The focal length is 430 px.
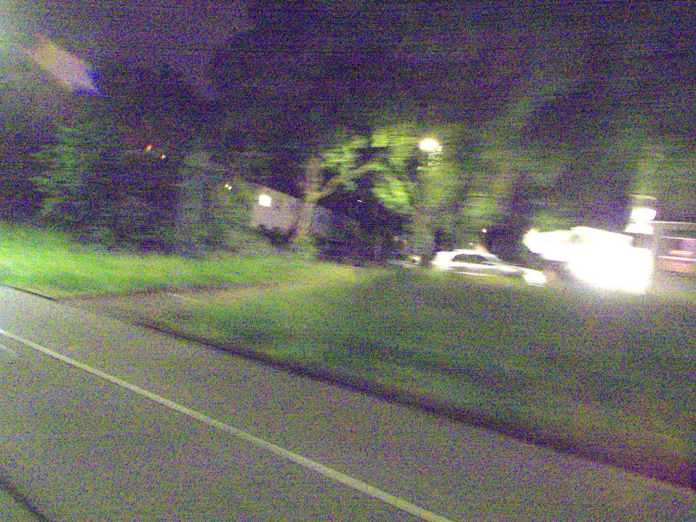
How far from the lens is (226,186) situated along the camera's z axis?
56.4 feet

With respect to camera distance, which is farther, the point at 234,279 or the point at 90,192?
the point at 90,192

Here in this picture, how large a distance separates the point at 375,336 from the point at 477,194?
28.2ft

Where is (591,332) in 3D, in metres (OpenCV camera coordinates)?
(3.43, 0.97, 6.09)

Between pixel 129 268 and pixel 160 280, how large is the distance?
147cm

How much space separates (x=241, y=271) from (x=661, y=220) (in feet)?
51.0

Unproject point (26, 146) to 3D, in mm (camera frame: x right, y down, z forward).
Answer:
(-22410, -7679, 29663)

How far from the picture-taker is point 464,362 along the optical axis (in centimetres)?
528

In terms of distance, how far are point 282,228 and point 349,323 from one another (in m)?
38.2

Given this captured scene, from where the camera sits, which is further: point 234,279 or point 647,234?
point 647,234

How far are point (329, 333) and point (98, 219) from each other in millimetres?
13757

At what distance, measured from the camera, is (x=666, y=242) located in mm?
16463

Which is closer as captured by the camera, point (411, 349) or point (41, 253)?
point (411, 349)

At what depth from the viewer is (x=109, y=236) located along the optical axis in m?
15.2

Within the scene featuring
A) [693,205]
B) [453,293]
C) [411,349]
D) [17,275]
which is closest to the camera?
[411,349]

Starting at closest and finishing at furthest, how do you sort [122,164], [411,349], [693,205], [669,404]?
[669,404] < [411,349] < [122,164] < [693,205]

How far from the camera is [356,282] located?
31.6 feet

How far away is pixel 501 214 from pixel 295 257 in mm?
7654

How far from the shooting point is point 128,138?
1701 cm

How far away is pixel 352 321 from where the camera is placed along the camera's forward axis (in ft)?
23.5

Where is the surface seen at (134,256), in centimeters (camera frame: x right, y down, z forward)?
(-737, -13, 1468)

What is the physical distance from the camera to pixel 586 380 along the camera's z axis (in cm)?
500

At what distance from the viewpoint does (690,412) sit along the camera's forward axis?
4.28 metres
